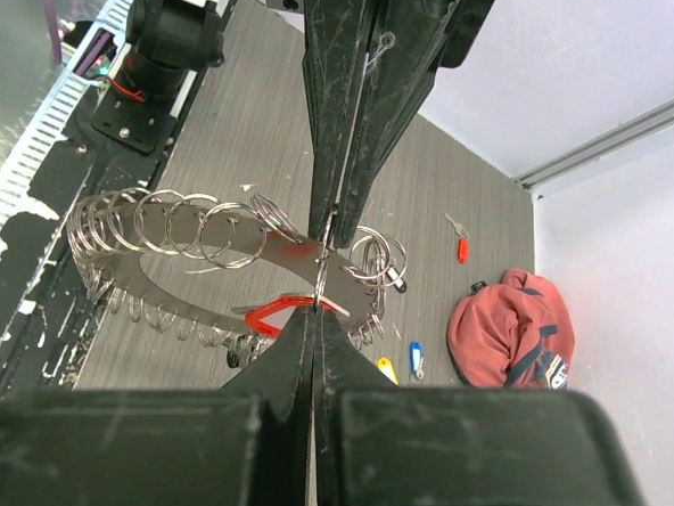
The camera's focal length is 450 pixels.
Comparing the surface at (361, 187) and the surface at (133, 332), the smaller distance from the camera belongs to the surface at (361, 187).
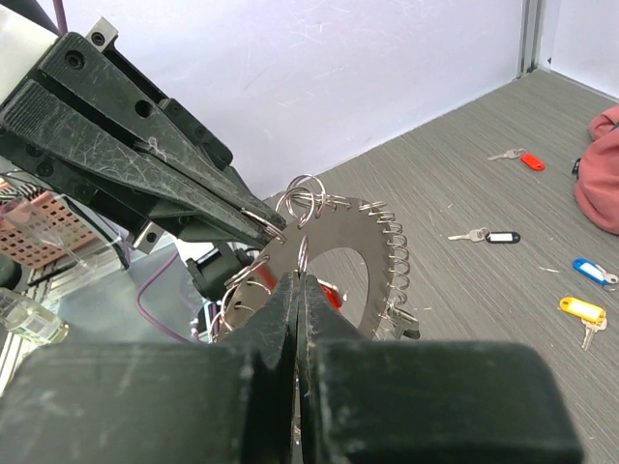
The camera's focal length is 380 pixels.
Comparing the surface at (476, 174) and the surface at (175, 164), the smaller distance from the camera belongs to the surface at (175, 164).
